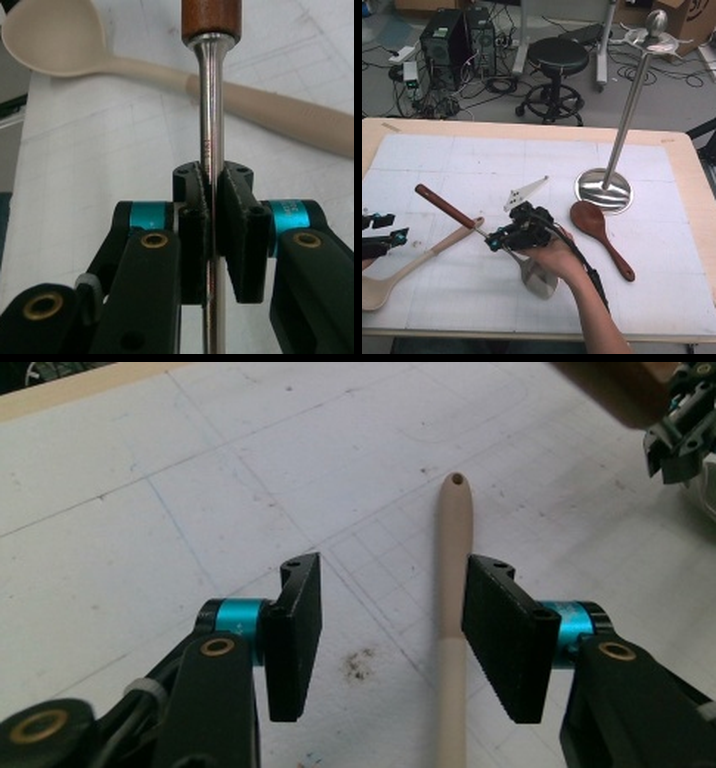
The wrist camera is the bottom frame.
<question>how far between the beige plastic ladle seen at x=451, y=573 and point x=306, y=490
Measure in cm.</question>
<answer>12.2 centimeters</answer>
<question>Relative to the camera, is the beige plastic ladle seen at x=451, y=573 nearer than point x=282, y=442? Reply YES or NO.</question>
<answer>YES</answer>
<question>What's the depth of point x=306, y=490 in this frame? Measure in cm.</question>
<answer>26.5 centimeters</answer>
